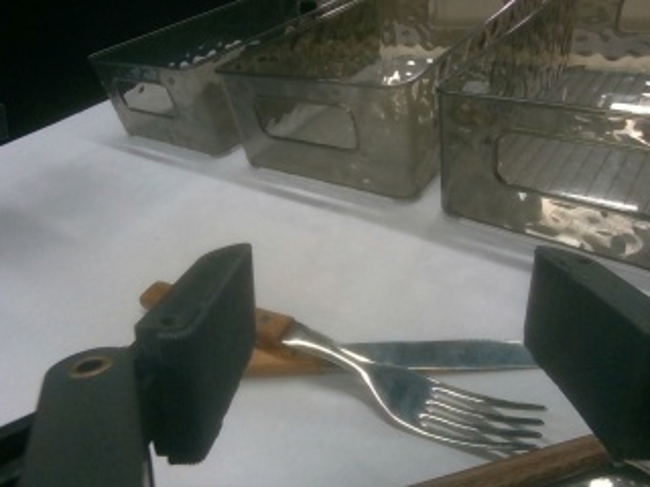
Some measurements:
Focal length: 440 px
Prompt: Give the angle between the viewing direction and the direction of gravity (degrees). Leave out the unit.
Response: 52

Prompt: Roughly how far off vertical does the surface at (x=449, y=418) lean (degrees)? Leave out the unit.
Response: 88

